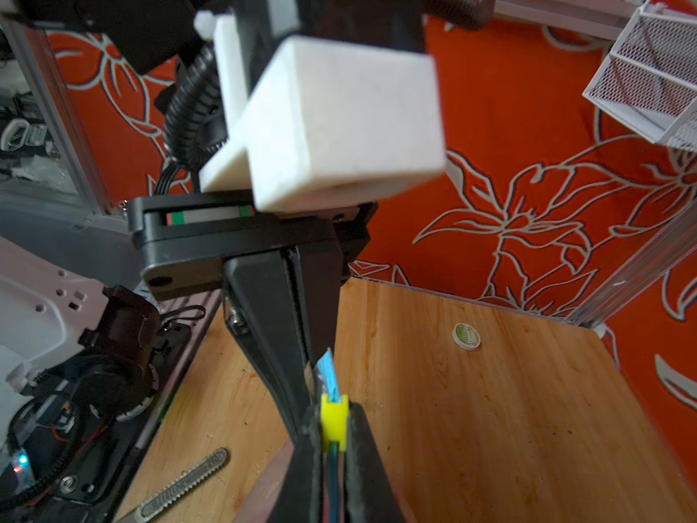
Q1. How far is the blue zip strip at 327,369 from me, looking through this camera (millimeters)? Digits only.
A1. 99

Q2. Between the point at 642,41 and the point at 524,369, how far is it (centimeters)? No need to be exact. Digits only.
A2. 43

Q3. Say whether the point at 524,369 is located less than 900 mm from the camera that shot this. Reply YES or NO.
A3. YES.

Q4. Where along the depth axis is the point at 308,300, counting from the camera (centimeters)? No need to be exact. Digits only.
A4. 11

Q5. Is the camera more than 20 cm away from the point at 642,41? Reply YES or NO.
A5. YES.

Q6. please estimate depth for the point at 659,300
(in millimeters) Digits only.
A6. 534

